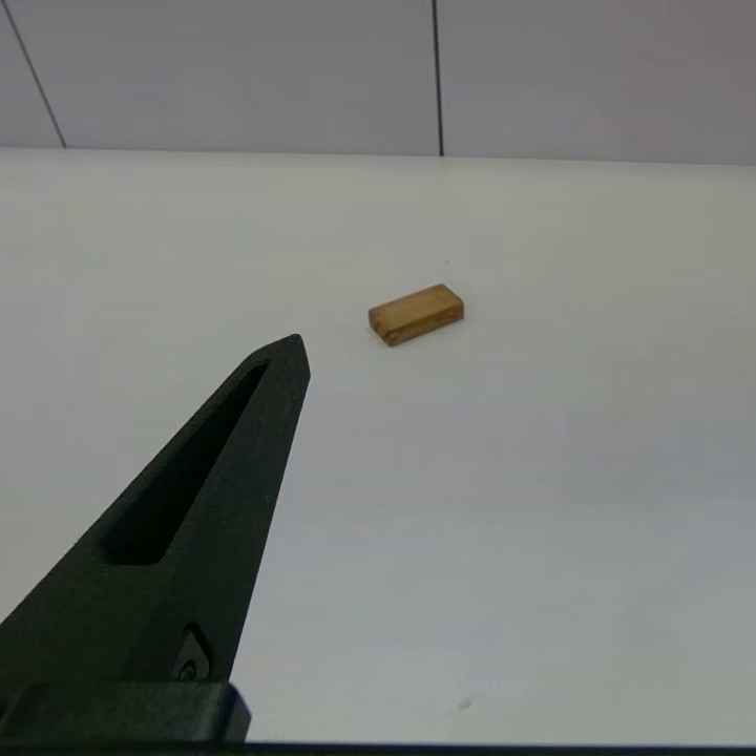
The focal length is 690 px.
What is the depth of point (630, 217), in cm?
62.5
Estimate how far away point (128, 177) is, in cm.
67.5
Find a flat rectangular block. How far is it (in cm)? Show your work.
Position in the image: (415, 314)
Opposite edges: (373, 331), (460, 298)
Apparent span = sqrt((460 - 373)^2 + (331 - 298)^2) = 93 px
True span: about 7.0 cm
Distance from the camera = focal length * true span / apparent span = 690 * 7.0 / 93 = 51.9 cm
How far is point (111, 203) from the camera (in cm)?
63.7
